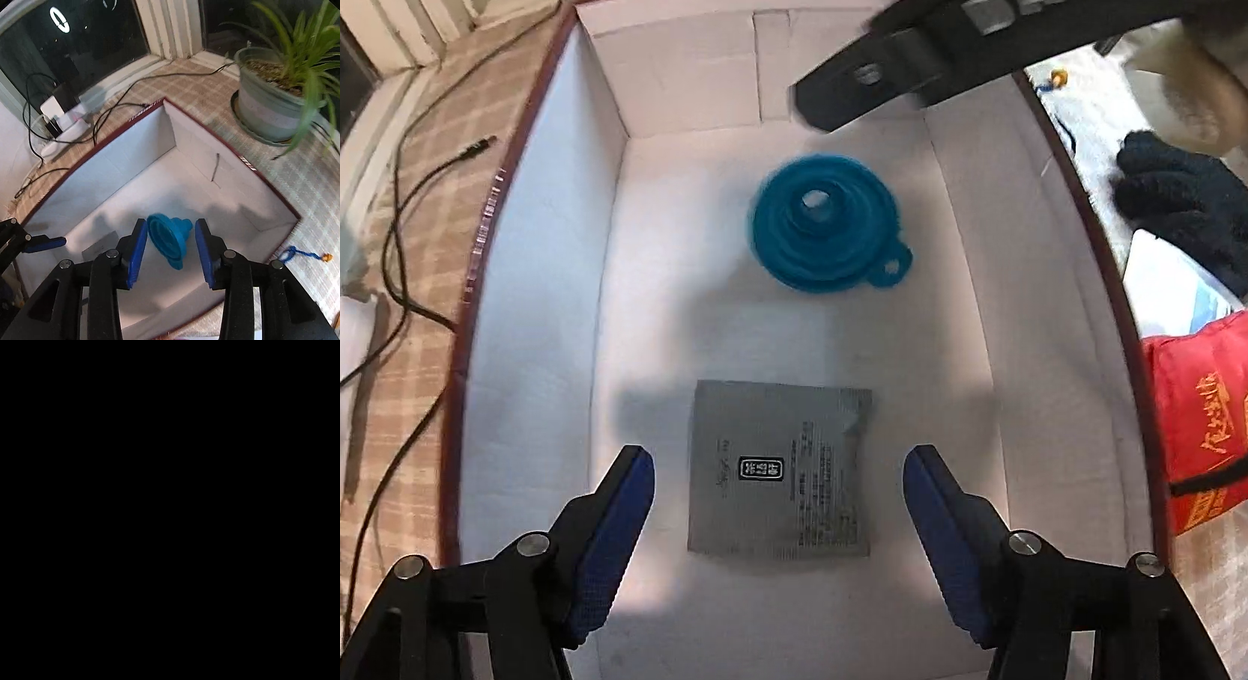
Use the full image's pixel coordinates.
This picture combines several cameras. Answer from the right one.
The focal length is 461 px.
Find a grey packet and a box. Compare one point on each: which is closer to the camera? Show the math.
Grey packet: pixel (780, 468), depth ≈ 18.3 cm
Box: pixel (540, 254), depth ≈ 15.2 cm
Depths: 15.2 < 18.3
Closer: box
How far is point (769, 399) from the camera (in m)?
0.195
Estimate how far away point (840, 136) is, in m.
0.248
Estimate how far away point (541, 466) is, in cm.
14.1
